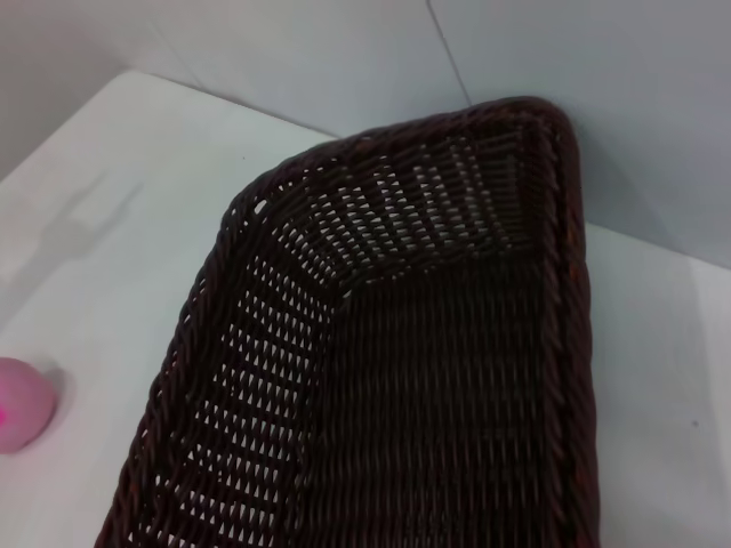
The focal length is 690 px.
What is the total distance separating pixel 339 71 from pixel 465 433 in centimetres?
24.9

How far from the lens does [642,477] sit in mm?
303

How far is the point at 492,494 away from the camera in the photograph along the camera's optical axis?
31.8 centimetres

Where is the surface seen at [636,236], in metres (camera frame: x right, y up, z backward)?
(0.142, 0.021, -0.376)

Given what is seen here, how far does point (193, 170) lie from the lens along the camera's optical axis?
618mm

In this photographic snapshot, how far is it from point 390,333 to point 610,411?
130 mm

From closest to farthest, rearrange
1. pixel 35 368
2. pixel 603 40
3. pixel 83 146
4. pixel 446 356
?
pixel 603 40
pixel 446 356
pixel 35 368
pixel 83 146

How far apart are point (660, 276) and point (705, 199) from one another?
5.5cm

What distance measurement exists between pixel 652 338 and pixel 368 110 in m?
0.239

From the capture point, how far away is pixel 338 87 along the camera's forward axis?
0.475 meters

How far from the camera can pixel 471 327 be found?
14.98 inches

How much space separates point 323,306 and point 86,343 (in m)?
0.218

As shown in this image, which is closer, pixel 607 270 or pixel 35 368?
pixel 607 270

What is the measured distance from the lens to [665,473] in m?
0.300

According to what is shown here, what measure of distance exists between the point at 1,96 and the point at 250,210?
67.6cm

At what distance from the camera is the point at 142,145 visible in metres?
0.688

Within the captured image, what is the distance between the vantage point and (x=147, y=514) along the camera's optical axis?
0.300 m

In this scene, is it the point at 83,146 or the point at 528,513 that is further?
the point at 83,146

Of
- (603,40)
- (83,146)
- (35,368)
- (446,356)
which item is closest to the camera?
(603,40)

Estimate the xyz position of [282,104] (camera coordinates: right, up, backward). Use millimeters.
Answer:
(-75, 142, -573)

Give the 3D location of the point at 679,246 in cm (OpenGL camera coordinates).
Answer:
(15.6, 1.5, -35.7)

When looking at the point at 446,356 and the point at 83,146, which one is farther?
the point at 83,146

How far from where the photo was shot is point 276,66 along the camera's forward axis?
51.9 centimetres
